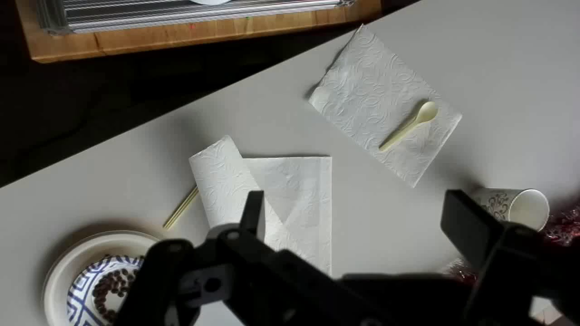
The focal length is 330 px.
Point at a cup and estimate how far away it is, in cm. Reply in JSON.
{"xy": [516, 206], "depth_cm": 63.4}
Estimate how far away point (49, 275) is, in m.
0.516
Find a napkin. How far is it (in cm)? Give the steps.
Pixel: (378, 98)
Opposite edges: (334, 62), (441, 148)
Span in pixels = sqrt((441 - 334)**2 + (148 - 62)**2) = 137 px
Actual span ~ 27.7 cm
Distance = focal length * actual span / span in pixels = 330 * 27.7 / 137 = 66.7 cm
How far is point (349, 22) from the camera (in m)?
0.633
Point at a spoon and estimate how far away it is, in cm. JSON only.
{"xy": [410, 126], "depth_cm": 64.5}
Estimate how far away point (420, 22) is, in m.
0.637
